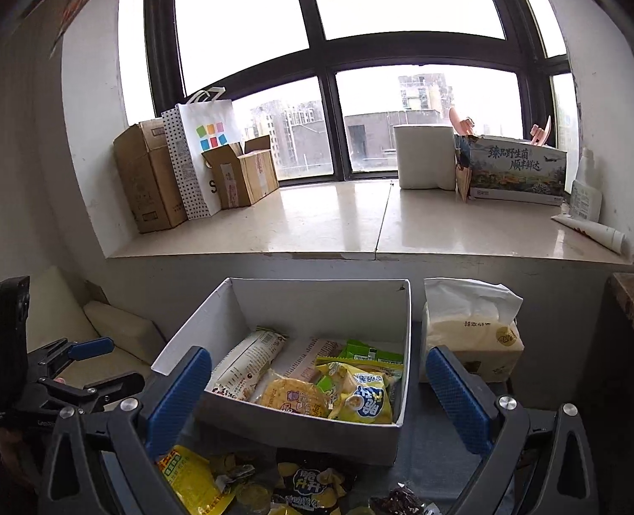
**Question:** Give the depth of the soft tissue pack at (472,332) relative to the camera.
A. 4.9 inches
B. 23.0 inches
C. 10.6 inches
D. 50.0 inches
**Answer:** C

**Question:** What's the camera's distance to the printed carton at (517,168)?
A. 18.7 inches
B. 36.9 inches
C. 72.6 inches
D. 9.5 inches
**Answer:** A

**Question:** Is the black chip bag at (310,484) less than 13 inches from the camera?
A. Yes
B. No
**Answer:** A

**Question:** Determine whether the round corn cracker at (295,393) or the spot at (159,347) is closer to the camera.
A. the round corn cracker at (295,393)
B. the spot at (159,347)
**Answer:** A

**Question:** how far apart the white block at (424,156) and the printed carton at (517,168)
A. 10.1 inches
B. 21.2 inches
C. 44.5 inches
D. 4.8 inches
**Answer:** A

